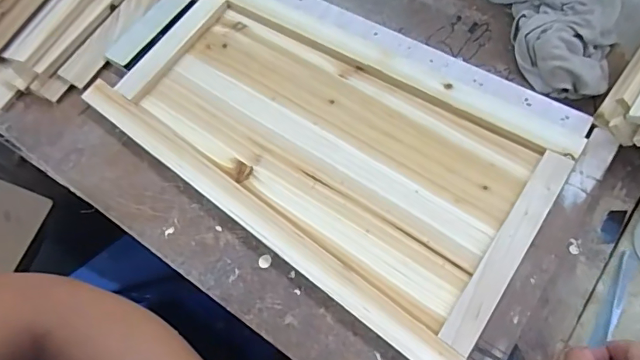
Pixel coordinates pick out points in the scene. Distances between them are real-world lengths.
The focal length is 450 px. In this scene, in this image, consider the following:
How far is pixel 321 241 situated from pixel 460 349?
0.478ft

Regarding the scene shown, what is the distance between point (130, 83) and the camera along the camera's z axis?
0.49 metres

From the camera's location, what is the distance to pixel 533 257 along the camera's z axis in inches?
14.68

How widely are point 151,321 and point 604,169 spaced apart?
16.17 inches

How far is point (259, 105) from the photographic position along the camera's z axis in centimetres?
47.2

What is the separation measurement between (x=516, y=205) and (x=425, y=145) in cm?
10.0

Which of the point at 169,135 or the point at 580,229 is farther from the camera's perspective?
the point at 169,135

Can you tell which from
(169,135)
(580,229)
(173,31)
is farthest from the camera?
(173,31)

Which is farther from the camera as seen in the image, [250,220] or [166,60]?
[166,60]

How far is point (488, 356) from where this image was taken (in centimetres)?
34.8

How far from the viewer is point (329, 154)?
0.44m

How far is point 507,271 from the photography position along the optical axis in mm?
371

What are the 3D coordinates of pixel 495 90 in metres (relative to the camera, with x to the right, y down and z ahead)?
(0.176, -0.089, 0.441)

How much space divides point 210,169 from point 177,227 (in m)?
0.06

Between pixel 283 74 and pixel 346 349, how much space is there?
0.931ft

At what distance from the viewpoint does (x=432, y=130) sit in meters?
0.44

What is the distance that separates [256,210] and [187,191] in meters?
0.08

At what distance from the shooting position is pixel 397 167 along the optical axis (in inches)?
16.78

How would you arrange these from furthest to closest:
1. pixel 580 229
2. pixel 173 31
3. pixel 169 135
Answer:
pixel 173 31
pixel 169 135
pixel 580 229

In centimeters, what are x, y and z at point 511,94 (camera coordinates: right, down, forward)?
(19.0, -8.5, 43.7)

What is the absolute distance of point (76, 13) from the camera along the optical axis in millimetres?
525

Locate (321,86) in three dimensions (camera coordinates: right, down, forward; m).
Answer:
(0.002, -0.098, 0.472)

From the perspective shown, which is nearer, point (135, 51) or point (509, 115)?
point (509, 115)
